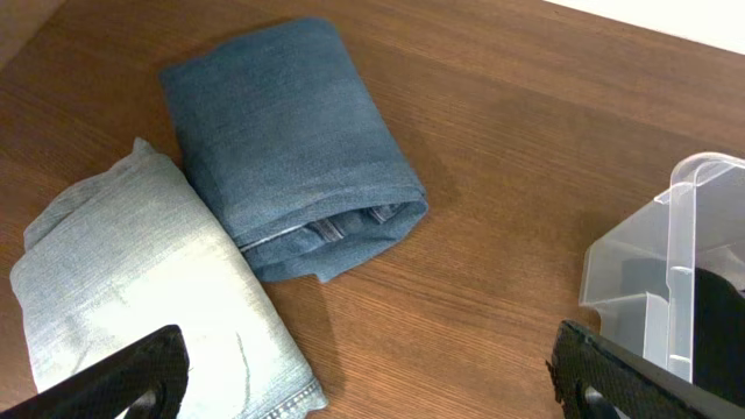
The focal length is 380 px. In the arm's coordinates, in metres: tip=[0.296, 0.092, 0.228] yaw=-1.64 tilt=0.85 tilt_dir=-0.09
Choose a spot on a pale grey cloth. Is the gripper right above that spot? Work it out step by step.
Pale grey cloth: at (130, 268)
Going straight down, the gripper lands at: (363, 360)
Error right in the image ≈ -0.180 m
Error up in the image ≈ 0.062 m
Image right, in the arm's axes = (cos(yaw), sin(yaw)) = (cos(-1.64), sin(-1.64)) = (-0.069, -0.998)
Image up, in the arm's axes = (-sin(yaw), cos(yaw)) = (0.998, -0.069)
Move = error right * image right + error up * image up = -0.180 * (-0.069, -0.998) + 0.062 * (0.998, -0.069) = (0.074, 0.175) m
Target = tip + move = (0.296, 0.092) + (0.074, 0.175) = (0.370, 0.267) m
Distance to move = sqrt(0.074^2 + 0.175^2) = 0.190 m
Lined up (within 0.02 m)? 0.190 >= 0.02, so no
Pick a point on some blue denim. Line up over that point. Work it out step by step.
Blue denim: at (300, 175)
Going straight down, the gripper lands at: (363, 360)
Error right in the image ≈ -0.056 m
Error up in the image ≈ 0.142 m
Image right, in the arm's axes = (cos(yaw), sin(yaw)) = (cos(-1.64), sin(-1.64)) = (-0.069, -0.998)
Image up, in the arm's axes = (-sin(yaw), cos(yaw)) = (0.998, -0.069)
Move = error right * image right + error up * image up = -0.056 * (-0.069, -0.998) + 0.142 * (0.998, -0.069) = (0.146, 0.046) m
Target = tip + move = (0.296, 0.092) + (0.146, 0.046) = (0.442, 0.138) m
Distance to move = sqrt(0.146^2 + 0.046^2) = 0.153 m
Lined up before moving (within 0.02 m)? 0.153 >= 0.02, so no
